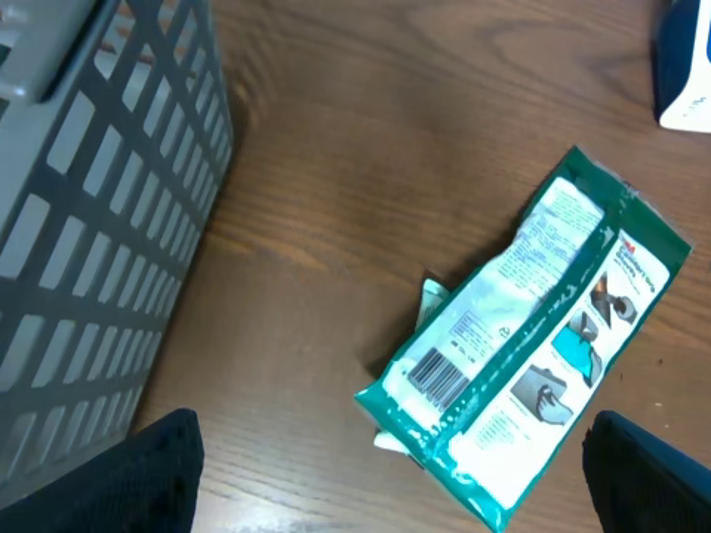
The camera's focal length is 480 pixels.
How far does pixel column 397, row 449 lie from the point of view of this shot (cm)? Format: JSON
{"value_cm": 36.7}
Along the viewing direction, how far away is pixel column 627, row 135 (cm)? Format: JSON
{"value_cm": 42.8}
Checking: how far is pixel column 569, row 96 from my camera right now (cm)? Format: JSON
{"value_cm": 43.4}
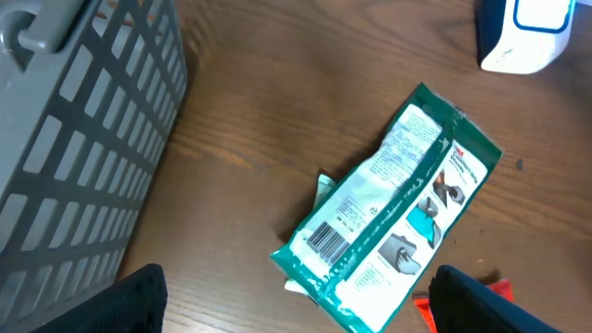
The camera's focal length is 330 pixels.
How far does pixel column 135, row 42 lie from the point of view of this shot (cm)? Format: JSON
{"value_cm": 20.4}
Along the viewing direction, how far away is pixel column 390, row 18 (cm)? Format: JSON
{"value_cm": 45.3}
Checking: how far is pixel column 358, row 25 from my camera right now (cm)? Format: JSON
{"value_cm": 44.6}
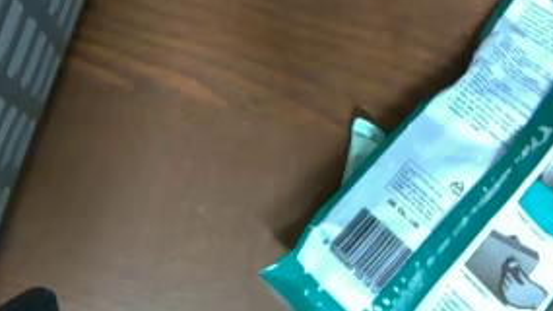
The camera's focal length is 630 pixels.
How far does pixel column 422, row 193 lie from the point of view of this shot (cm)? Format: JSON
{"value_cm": 35.3}
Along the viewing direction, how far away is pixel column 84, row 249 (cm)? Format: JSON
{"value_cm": 38.1}
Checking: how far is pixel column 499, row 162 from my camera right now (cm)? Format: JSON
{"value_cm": 35.7}
